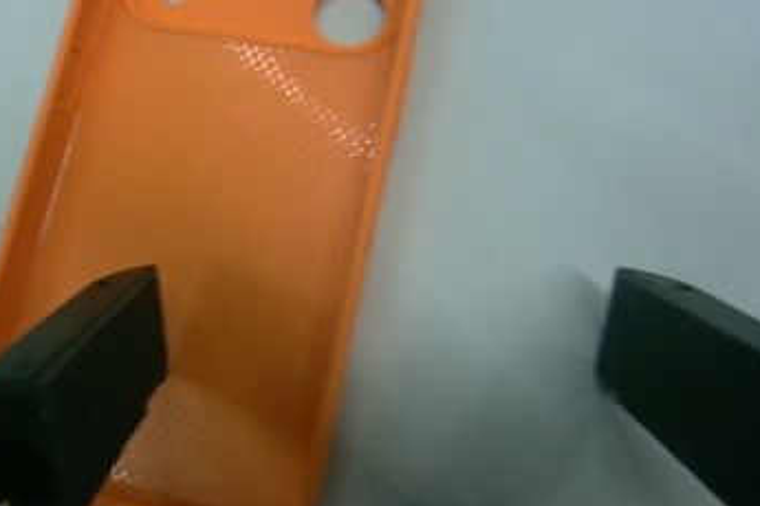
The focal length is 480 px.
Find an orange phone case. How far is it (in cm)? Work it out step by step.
Position in the image: (214, 133)
Edge pixels: (11, 211), (360, 285)
Span in pixels = √((360 - 11)² + (285 - 211)²) = 357 px
True span ≈ 7.7 cm
Distance = focal length · true span / span in pixels = 480 · 7.7 / 357 = 10.4 cm
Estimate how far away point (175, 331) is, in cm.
10.2
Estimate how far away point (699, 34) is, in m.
0.106
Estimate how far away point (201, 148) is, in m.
0.109
